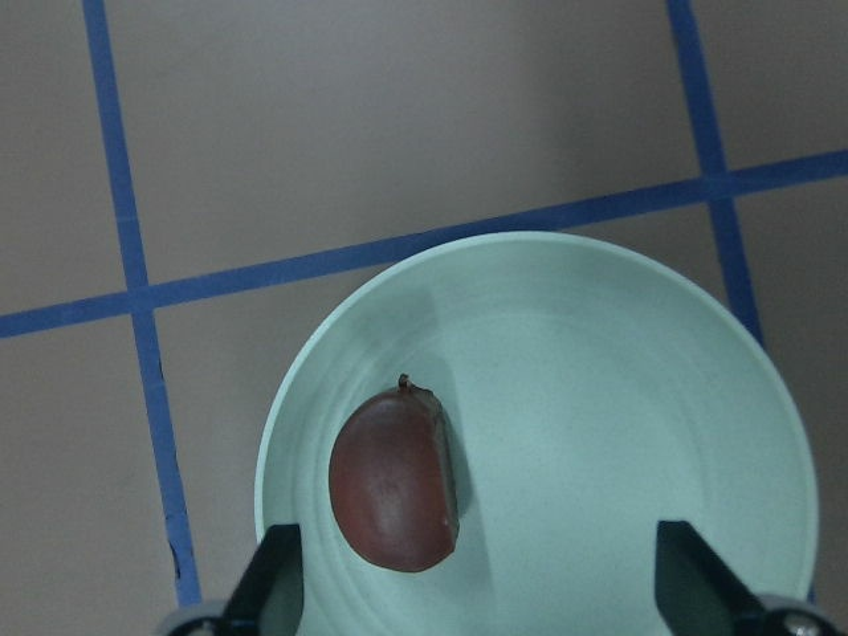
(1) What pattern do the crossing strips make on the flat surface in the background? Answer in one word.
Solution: Grid
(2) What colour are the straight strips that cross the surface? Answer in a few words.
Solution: Dark blue
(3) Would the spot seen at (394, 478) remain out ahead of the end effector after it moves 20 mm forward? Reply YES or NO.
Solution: YES.
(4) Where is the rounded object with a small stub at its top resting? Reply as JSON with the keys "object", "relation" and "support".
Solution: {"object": "rounded object with a small stub", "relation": "on", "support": "round dish"}
